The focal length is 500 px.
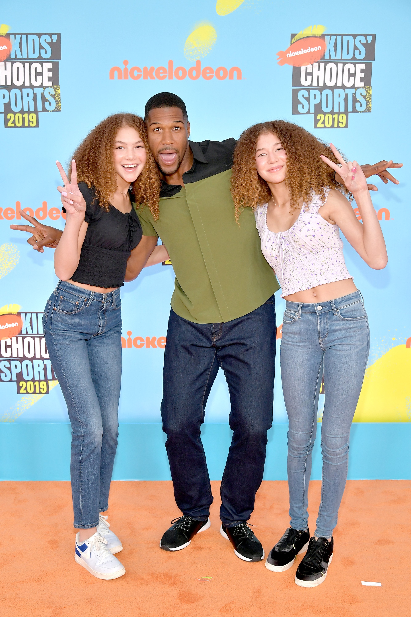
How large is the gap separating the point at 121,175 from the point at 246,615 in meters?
1.68

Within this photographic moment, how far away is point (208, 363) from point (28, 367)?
1487 millimetres

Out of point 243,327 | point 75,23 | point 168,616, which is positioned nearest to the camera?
point 168,616

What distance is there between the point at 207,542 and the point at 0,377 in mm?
1676

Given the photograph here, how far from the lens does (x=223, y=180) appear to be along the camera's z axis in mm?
2047

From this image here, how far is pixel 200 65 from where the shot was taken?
9.48 feet

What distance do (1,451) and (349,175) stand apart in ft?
7.93

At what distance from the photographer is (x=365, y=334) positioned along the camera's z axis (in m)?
1.79

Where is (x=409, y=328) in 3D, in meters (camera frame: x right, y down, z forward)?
(1.27, 0.12, 3.09)

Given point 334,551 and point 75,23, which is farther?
point 75,23

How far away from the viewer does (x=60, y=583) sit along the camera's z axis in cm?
191

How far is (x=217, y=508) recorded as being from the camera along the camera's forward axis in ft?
8.26

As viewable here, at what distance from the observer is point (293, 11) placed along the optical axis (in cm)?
286

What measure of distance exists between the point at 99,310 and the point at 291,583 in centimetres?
128

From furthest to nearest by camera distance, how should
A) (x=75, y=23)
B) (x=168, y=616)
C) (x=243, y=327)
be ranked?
(x=75, y=23)
(x=243, y=327)
(x=168, y=616)

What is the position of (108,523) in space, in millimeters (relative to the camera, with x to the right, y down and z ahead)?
(-444, 983, 2271)

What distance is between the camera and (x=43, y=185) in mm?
3000

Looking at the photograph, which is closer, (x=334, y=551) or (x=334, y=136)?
(x=334, y=551)

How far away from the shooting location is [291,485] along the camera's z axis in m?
1.96

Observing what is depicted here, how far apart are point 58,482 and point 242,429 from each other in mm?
1366

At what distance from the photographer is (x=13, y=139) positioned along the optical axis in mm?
2957

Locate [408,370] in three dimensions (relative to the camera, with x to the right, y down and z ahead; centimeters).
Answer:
(127, 39, 310)

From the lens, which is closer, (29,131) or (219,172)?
(219,172)
